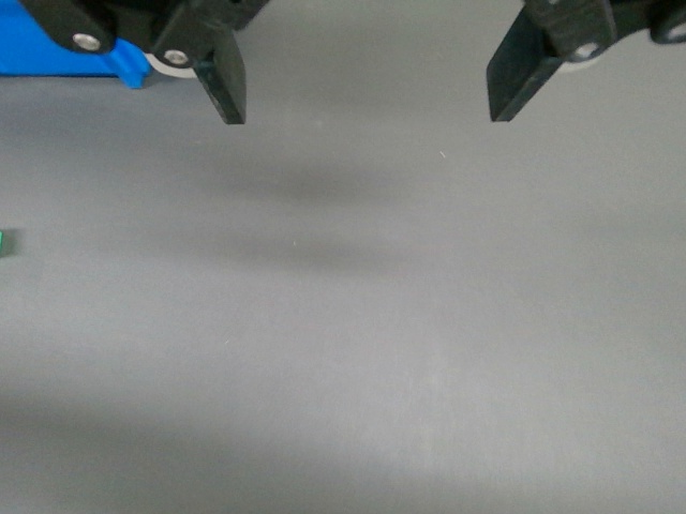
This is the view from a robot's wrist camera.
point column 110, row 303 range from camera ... 49 cm
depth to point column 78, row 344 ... 48 cm
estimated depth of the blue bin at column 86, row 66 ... 55 cm
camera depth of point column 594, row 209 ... 48 cm
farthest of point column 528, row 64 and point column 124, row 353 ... Point column 124, row 353
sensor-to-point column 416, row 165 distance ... 51 cm
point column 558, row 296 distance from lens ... 46 cm
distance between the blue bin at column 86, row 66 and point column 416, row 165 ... 45 cm
